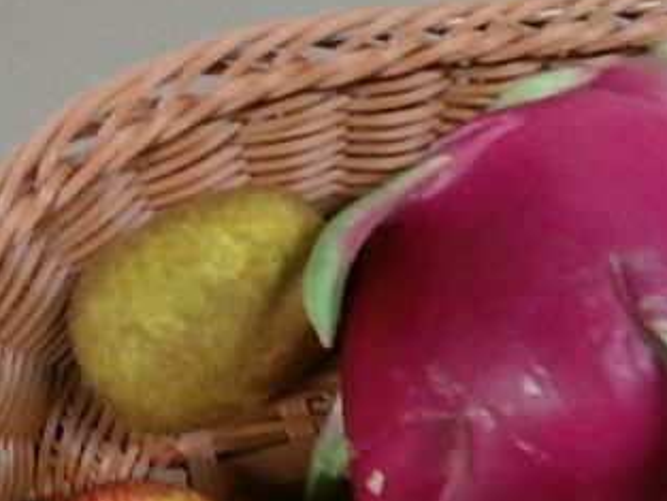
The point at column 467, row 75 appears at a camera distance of 20.8 centimetres.
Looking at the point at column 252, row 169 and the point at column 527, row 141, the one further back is the point at column 252, row 169.
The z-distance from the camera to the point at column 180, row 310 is 17.1 centimetres.
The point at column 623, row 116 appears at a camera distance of 16.1 centimetres.
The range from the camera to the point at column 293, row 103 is 19.5 centimetres.
